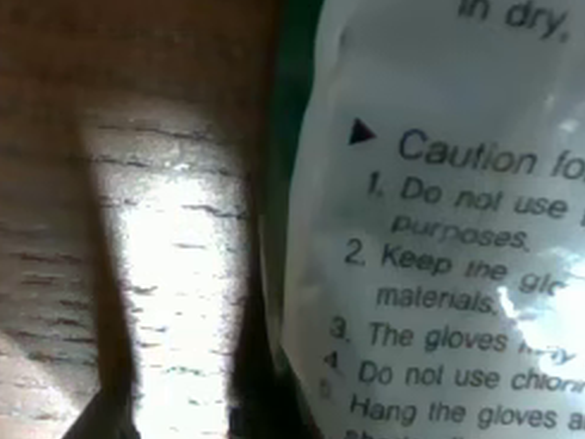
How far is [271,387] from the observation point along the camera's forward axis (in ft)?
0.298

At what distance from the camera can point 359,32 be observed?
0.065 metres

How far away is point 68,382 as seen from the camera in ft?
0.296

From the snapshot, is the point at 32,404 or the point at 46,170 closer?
the point at 46,170

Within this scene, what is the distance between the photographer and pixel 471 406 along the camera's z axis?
89mm

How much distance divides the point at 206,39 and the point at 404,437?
0.050m

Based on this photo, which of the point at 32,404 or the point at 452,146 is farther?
the point at 32,404

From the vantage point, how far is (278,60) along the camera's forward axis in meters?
0.067

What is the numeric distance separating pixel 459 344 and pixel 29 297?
0.148ft

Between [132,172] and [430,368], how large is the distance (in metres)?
0.038

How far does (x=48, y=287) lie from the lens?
0.080 meters

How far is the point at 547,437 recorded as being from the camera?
0.094 m

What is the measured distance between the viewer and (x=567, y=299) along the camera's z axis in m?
0.083

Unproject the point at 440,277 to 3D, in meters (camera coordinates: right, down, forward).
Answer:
(0.014, 0.006, 0.079)

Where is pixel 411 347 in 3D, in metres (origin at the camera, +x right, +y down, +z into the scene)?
(0.012, 0.013, 0.084)

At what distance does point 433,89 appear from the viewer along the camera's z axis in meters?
0.068

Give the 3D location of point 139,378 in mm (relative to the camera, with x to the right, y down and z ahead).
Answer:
(-18, 19, 91)

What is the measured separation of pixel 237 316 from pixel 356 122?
0.029 metres

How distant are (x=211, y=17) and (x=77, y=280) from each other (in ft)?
0.107

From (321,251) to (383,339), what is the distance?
0.041ft

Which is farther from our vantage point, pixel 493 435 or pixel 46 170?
pixel 493 435
